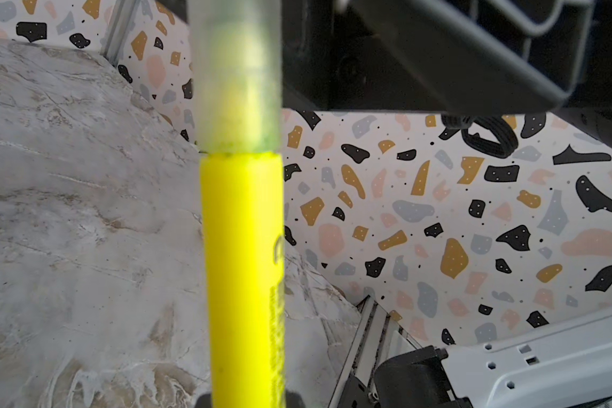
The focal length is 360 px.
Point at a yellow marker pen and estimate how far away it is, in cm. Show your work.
Position in the image: (237, 222)
Endpoints: (202, 198), (282, 195)
Span in pixels = sqrt((282 - 202)^2 + (198 - 195)^2) = 80 px
Actual span ≈ 1.5 cm
Distance = focal length * actual span / span in pixels = 360 * 1.5 / 80 = 6.8 cm
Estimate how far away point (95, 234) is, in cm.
42.0
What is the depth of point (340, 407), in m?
0.444
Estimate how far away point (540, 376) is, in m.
0.298
